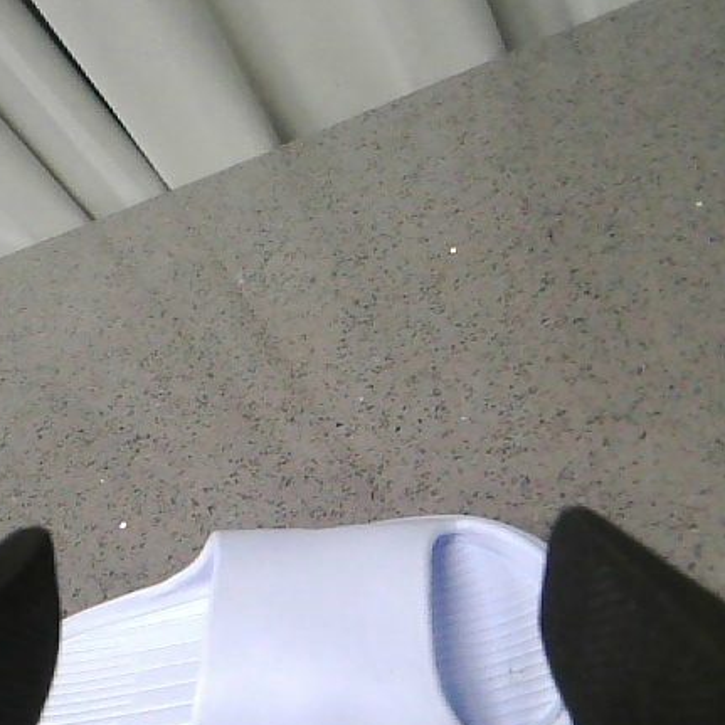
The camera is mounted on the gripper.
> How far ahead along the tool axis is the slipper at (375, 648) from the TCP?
0.112 metres
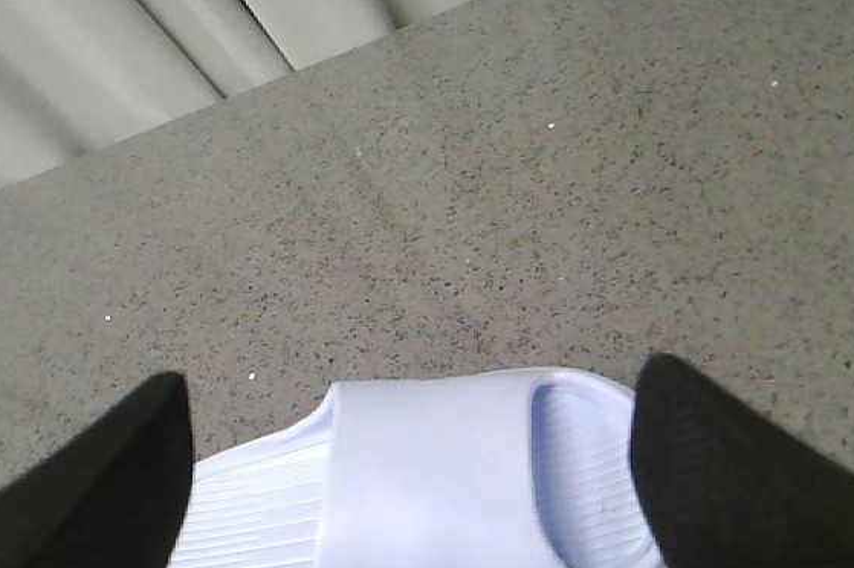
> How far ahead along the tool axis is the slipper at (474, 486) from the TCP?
0.112 metres
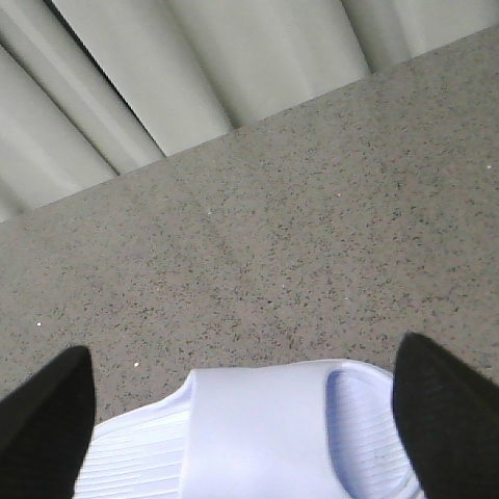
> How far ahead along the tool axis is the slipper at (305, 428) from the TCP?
0.113 metres
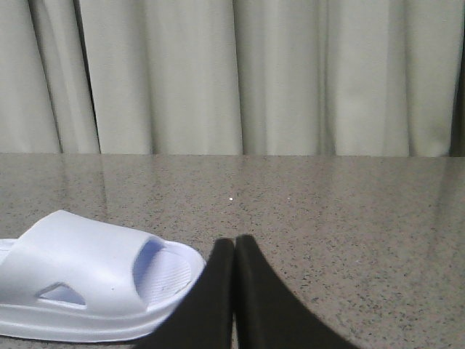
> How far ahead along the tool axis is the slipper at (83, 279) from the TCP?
0.091 metres
